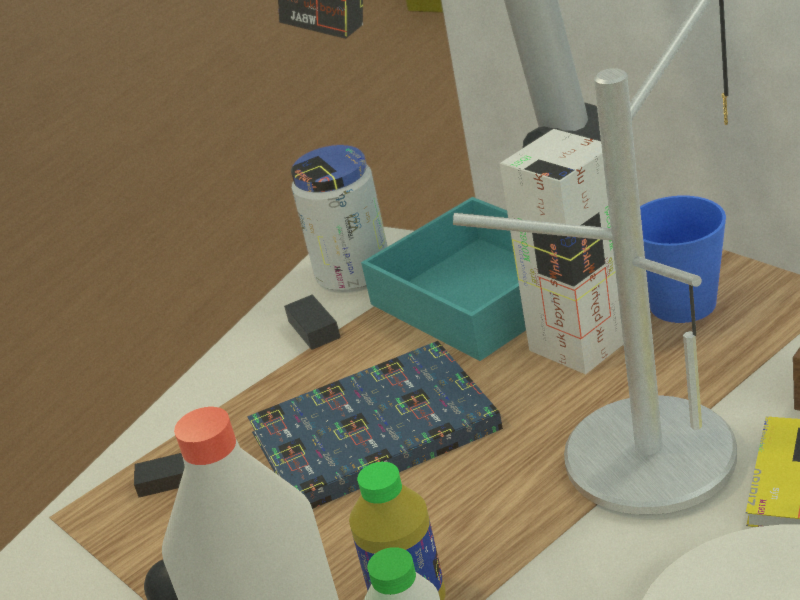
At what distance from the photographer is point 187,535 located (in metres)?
0.716

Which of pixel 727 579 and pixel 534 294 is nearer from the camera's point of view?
pixel 727 579

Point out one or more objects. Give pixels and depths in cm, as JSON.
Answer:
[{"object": "bin", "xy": [454, 277], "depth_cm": 136.7}, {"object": "jar", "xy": [338, 214], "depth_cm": 133.5}]

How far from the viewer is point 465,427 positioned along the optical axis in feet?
3.720

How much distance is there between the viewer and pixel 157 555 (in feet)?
3.594

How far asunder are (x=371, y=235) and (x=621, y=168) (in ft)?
1.562

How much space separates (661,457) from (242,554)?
460mm

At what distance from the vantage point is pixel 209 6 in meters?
4.697

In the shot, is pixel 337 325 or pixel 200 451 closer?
pixel 200 451

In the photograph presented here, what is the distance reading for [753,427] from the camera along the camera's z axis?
109.6 centimetres

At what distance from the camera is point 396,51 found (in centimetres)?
402.8

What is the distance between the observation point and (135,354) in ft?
9.383

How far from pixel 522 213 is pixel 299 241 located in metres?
2.032

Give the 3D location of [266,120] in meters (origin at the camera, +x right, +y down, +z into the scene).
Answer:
(-0.382, -0.513, 3.773)

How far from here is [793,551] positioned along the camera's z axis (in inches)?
37.57

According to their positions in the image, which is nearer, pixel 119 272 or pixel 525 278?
pixel 525 278

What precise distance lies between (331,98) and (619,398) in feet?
9.099

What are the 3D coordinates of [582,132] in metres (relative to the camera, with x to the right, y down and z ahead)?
(0.182, -0.167, 1.312)
